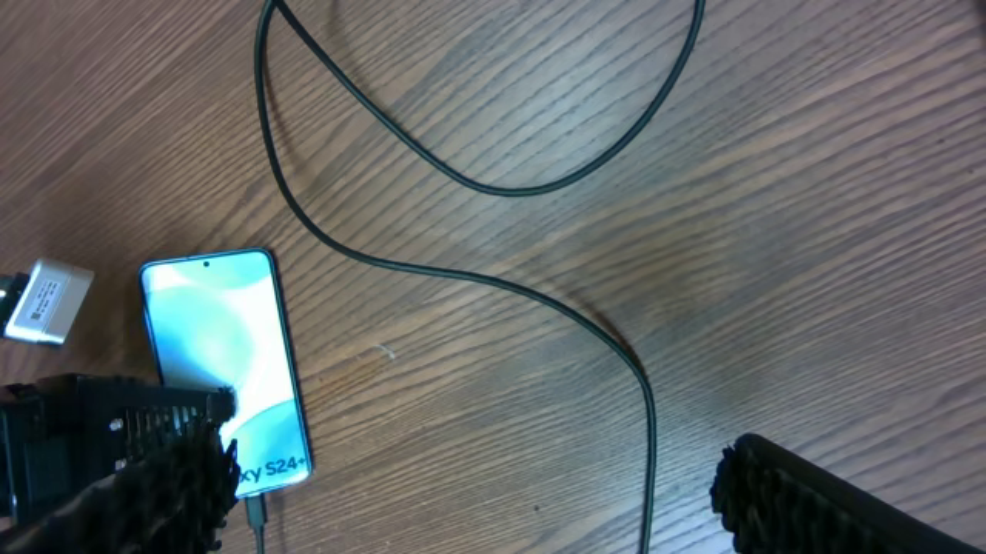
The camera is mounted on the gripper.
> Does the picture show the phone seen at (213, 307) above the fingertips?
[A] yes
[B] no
A
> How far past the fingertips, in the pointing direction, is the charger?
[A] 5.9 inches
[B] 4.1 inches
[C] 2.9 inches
A
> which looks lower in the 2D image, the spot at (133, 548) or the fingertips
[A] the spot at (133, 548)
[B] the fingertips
A
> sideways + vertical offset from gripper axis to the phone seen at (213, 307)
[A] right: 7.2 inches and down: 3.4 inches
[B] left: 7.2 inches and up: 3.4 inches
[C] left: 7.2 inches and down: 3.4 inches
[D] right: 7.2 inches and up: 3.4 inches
C
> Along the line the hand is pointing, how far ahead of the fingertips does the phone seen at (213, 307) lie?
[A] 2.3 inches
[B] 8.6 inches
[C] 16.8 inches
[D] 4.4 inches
B
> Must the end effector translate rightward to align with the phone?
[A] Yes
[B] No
B
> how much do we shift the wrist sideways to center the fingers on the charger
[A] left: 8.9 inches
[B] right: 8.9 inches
A
